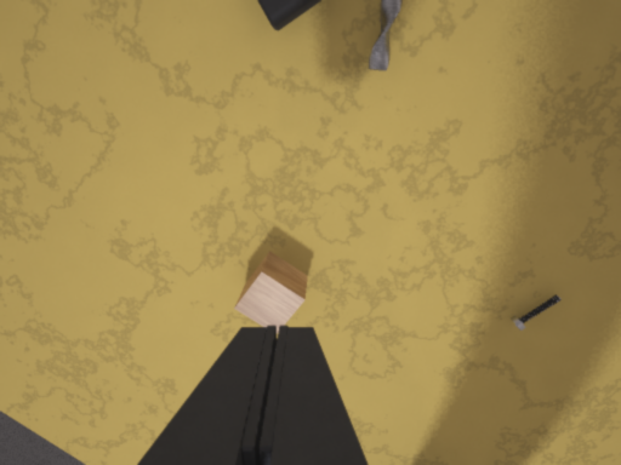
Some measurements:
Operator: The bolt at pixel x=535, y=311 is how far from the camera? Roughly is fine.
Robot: Estimated at 22 cm.
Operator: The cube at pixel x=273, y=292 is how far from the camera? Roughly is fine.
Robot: Estimated at 20 cm.
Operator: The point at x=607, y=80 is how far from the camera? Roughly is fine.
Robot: Estimated at 18 cm.
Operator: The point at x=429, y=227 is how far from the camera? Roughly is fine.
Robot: Estimated at 21 cm.
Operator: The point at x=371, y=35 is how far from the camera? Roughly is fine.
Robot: Estimated at 18 cm.
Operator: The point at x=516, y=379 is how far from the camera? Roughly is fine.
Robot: Estimated at 25 cm.
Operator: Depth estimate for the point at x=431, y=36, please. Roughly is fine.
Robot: 18 cm.
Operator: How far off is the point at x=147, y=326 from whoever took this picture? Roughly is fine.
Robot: That's 25 cm.
